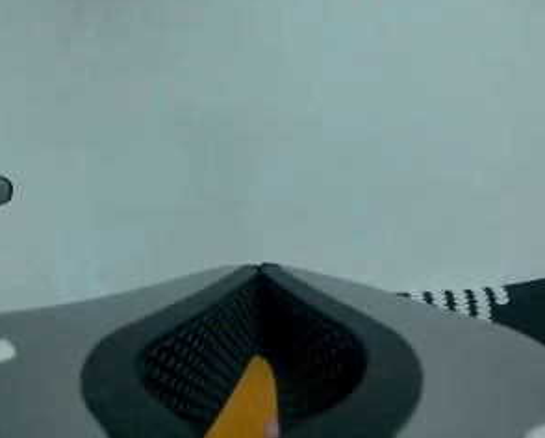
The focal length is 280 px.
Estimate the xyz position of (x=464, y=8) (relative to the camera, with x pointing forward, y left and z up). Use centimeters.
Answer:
(62.6, -64.5, 62.8)

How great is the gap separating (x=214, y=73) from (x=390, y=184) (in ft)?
2.360

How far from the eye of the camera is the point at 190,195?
1.018 metres

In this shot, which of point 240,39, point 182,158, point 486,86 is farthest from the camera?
point 182,158

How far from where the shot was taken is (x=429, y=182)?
0.789 meters

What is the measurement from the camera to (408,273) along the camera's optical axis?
857mm

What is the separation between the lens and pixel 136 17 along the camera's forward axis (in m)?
0.947

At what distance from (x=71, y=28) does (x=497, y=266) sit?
6.594 feet

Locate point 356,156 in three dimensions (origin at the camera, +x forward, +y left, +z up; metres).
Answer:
(0.832, -0.263, 0.183)

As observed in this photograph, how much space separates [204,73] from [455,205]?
0.962 metres

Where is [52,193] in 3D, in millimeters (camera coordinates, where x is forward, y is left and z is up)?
(1079, 985, 53)

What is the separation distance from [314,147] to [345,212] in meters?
0.227

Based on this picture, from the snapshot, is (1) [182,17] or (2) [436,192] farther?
(1) [182,17]

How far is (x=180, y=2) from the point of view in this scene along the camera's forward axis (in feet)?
2.882

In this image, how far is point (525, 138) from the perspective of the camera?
2.212 ft

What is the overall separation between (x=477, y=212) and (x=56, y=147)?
1.655 meters

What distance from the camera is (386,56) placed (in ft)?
2.419

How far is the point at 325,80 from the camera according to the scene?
2.644ft

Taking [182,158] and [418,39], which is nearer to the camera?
[418,39]

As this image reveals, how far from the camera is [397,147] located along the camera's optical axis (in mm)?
793

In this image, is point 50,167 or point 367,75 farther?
point 50,167

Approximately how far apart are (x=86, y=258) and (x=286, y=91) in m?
1.195

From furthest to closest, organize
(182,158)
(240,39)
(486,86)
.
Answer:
(182,158)
(240,39)
(486,86)
